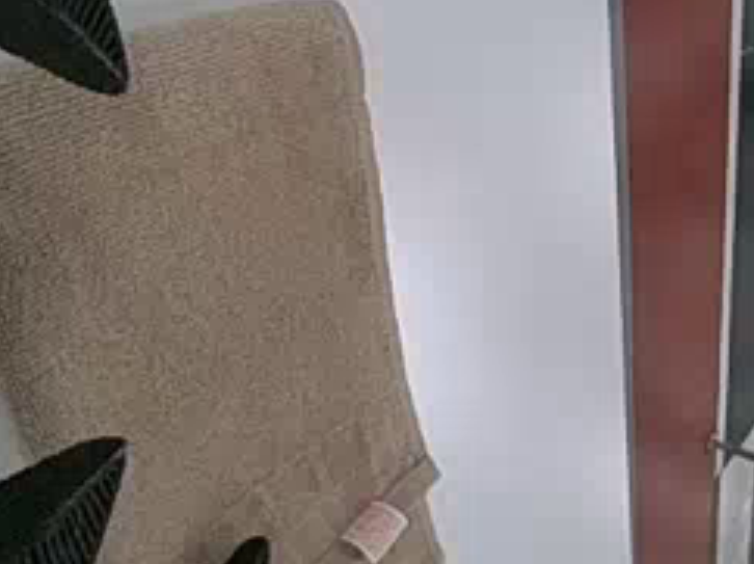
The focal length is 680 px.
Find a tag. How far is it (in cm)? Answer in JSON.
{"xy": [378, 525], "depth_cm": 33.7}
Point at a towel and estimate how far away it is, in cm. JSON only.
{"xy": [154, 219], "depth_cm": 23.9}
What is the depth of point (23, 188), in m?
0.205
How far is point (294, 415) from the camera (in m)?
0.303
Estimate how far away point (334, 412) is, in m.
0.320
